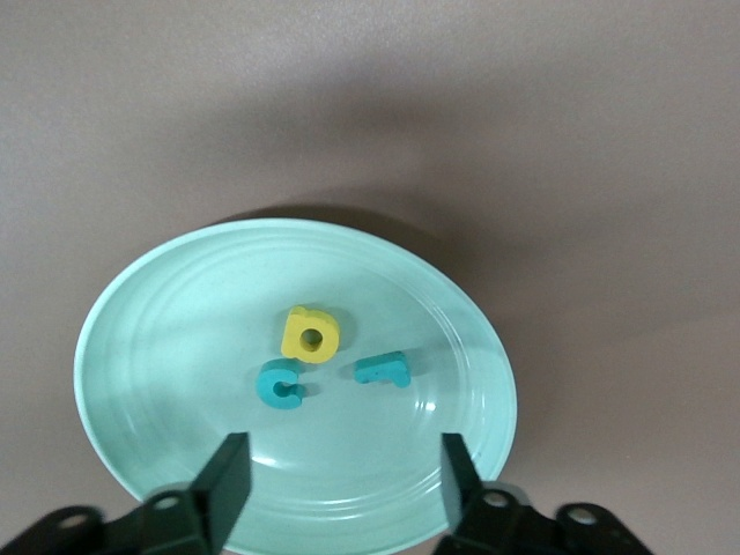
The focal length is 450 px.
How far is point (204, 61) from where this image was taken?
0.163m

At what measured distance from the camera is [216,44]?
0.160 metres

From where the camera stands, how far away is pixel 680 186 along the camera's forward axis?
179 millimetres

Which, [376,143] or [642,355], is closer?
[376,143]

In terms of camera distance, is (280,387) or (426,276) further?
(280,387)

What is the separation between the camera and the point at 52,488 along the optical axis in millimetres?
259

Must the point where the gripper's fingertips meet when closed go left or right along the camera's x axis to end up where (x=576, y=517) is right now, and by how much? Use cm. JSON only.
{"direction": "right", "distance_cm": 5.7}

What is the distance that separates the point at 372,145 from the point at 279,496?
0.632 feet

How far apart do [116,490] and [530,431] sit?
23.8 cm

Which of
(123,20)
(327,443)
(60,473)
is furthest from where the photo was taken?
(60,473)

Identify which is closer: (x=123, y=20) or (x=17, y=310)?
(x=123, y=20)

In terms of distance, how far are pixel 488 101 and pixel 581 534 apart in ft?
0.463

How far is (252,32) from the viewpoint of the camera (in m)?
0.158

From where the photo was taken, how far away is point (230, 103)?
16.8cm

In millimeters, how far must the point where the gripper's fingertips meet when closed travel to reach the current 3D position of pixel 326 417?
62

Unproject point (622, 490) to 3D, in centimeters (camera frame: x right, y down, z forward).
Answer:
(14.1, 11.8, 25.1)

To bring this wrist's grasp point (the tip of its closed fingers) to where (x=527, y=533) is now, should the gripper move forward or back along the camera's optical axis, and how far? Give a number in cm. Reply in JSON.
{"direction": "back", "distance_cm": 6.0}

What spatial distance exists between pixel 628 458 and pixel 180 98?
278 millimetres

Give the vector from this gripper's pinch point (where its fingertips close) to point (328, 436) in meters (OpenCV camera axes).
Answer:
(-0.013, 0.017, 0.065)

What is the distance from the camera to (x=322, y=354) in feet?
0.660

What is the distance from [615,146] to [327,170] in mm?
113

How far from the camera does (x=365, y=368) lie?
20.4 centimetres

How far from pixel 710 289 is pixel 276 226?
190 millimetres

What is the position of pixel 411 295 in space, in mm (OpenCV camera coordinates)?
(15, 5, 184)

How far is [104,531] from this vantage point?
0.105 meters

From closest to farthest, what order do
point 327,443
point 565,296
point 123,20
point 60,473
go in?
point 123,20 < point 565,296 < point 327,443 < point 60,473

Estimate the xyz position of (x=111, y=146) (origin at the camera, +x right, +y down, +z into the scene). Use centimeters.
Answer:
(-10.4, -5.4, 17.6)
